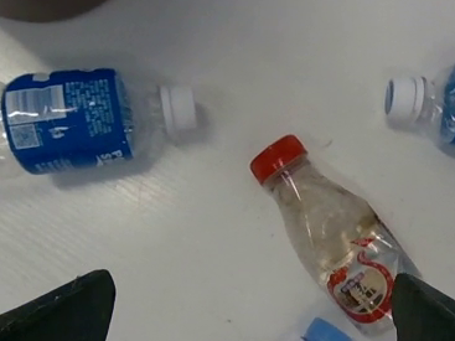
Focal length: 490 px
Considering only width, is the blue label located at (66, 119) narrow enough to pass between fingers opened to 5in? (yes/no) Yes
Image-space vertical direction of the bottle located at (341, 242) relative to the blue label: up or down? down
Which way must the blue label move to reach the bottle, left or right? right
